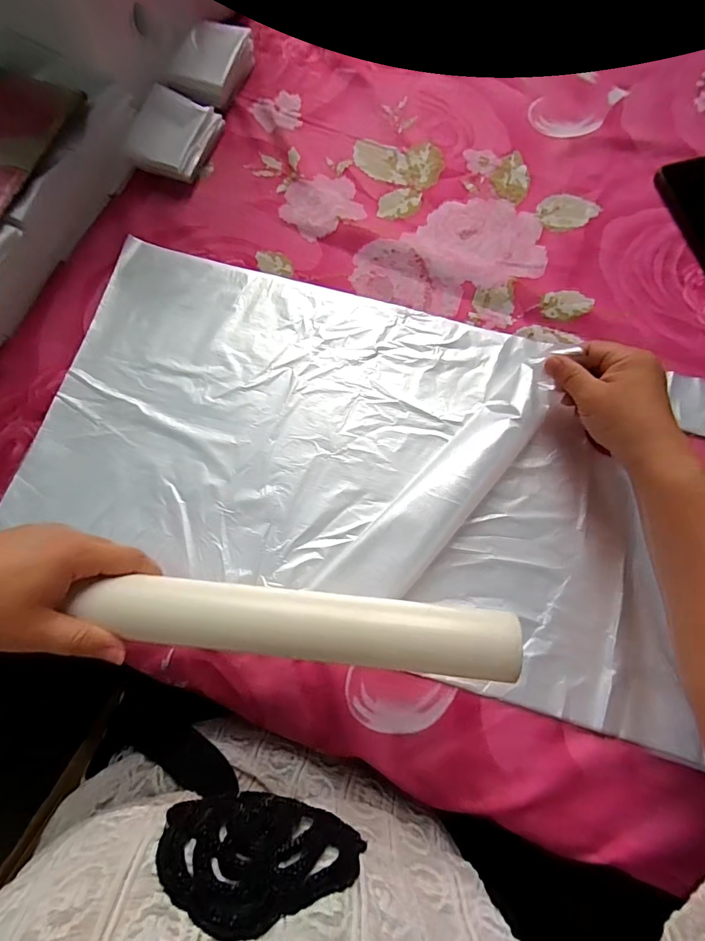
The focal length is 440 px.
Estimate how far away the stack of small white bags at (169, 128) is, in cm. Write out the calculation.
Endpoints: (190, 99), (155, 174)
True span ≈ 8.6 cm
Apparent span = √((190 - 155)² + (174 - 99)²) = 83 px
Depth = focal length × true span / apparent span = 440 × 8.6 / 83 = 45.6 cm
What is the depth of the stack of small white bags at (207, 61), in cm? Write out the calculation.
Endpoints: (240, 25), (197, 103)
True span ≈ 9.9 cm
Apparent span = √((240 - 197)² + (103 - 25)²) = 89 px
Depth = focal length × true span / apparent span = 440 × 9.9 / 89 = 48.9 cm
